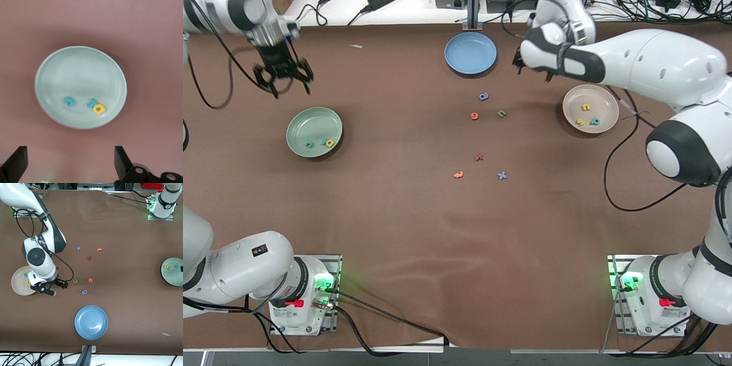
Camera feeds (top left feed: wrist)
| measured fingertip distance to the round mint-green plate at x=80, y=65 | 19.6cm. |
